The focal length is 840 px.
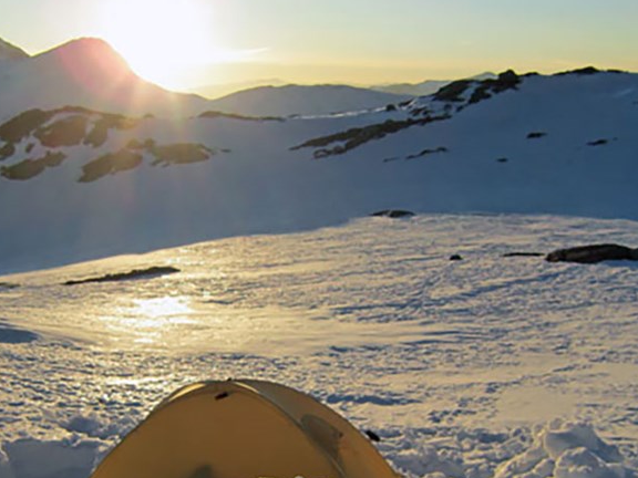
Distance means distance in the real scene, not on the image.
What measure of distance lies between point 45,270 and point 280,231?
8563mm

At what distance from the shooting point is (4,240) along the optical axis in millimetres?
36196

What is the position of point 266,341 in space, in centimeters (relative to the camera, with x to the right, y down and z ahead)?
(-77, 150, 1218)

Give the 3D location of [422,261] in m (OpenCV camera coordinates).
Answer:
(2.53, 0.57, 20.69)

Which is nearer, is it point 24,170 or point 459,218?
point 459,218

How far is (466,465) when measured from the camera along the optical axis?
20.7 ft

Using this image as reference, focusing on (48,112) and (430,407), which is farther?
(48,112)

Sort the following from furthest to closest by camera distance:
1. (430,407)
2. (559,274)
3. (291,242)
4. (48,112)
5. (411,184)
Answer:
(48,112), (411,184), (291,242), (559,274), (430,407)

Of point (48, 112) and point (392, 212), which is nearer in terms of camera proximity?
point (392, 212)

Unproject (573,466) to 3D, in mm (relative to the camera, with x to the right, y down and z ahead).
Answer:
(1226, 1100, 4023)

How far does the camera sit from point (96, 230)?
1418 inches

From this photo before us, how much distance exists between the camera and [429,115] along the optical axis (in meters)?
53.2

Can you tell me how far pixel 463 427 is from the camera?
24.1 ft

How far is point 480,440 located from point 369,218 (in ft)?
82.7

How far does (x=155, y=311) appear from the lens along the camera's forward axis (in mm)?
15816

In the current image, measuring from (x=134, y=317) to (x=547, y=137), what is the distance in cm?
3341

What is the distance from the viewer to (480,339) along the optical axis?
39.3ft

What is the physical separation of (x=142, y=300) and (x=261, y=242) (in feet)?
34.4

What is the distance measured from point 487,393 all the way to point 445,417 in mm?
1201

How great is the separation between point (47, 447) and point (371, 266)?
14.7 metres

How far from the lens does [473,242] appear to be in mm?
23637

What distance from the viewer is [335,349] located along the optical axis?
11511 millimetres

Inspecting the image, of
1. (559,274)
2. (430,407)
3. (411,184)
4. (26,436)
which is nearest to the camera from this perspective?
(26,436)
